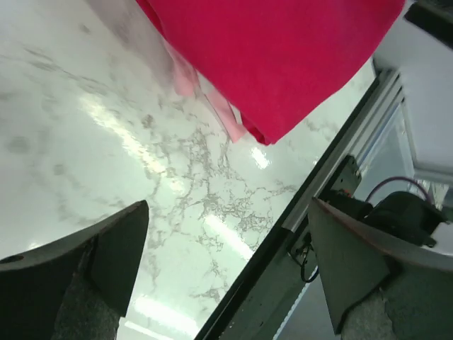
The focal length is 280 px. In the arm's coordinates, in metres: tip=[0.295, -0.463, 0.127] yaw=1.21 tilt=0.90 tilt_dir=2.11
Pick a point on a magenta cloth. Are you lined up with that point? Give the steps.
Magenta cloth: at (276, 57)
Going straight down, the gripper lands at: (139, 167)
Error right in the image ≈ 0.100 m
Error up in the image ≈ 0.094 m
Image right, in the arm's axes = (cos(yaw), sin(yaw)) = (cos(1.21), sin(1.21)) = (0.353, 0.936)
Image up, in the arm's axes = (-sin(yaw), cos(yaw)) = (-0.936, 0.353)
Move = error right × image right + error up × image up = 0.100 × (0.353, 0.936) + 0.094 × (-0.936, 0.353) = (-0.053, 0.127) m
Target = tip + move = (0.295, -0.463) + (-0.053, 0.127) = (0.242, -0.336) m
Length of the move = √((-0.053)² + 0.127²) = 0.138 m
Lined up (within 0.02 m)? 0.138 ≥ 0.02, so no
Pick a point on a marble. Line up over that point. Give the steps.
Marble: at (100, 137)
Going straight down, the gripper lands at: (139, 167)
Error right in the image ≈ -0.031 m
Error up in the image ≈ 0.029 m
Image right, in the arm's axes = (cos(yaw), sin(yaw)) = (cos(1.21), sin(1.21)) = (0.353, 0.936)
Image up, in the arm's axes = (-sin(yaw), cos(yaw)) = (-0.936, 0.353)
Move = error right × image right + error up × image up = -0.031 × (0.353, 0.936) + 0.029 × (-0.936, 0.353) = (-0.038, -0.019) m
Target = tip + move = (0.295, -0.463) + (-0.038, -0.019) = (0.257, -0.482) m
Length of the move = √((-0.038)² + (-0.019)²) = 0.042 m
Lined up already (within 0.02 m)? 0.042 ≥ 0.02, so no
